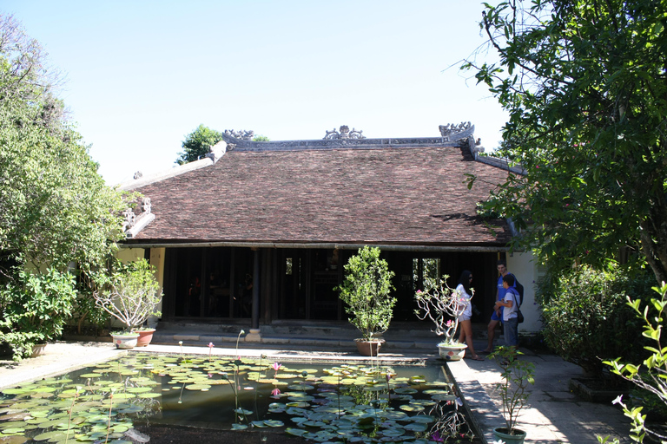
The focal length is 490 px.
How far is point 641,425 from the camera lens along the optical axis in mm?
1925

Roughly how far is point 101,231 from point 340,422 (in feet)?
20.5

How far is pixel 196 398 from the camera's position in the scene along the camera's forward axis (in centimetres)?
604

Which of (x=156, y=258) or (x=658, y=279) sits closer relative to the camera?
(x=658, y=279)

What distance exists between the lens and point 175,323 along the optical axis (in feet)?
38.7

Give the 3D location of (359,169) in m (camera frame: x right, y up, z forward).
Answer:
(0.78, 1.54, 14.41)

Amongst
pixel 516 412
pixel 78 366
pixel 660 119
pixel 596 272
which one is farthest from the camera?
pixel 78 366

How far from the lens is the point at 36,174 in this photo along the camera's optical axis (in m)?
7.73

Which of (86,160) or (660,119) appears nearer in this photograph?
(660,119)

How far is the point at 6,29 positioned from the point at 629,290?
1805 cm

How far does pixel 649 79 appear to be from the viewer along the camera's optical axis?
125 inches

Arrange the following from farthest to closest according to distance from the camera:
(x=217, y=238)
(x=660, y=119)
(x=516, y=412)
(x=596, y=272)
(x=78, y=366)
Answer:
(x=217, y=238) → (x=78, y=366) → (x=596, y=272) → (x=516, y=412) → (x=660, y=119)

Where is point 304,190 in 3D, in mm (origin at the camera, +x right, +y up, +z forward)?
(-778, 848, 13125)

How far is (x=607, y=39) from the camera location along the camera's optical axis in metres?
3.75

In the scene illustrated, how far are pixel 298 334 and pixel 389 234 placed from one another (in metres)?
3.13

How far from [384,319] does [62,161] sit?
249 inches

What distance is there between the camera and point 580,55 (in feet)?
12.9

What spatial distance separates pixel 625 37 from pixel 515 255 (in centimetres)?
736

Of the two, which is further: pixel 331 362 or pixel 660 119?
pixel 331 362

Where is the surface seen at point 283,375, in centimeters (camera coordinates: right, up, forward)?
(-75, -231, 738)

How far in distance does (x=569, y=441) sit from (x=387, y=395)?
2.35 metres

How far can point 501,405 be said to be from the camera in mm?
5551

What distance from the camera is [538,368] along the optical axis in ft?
26.2
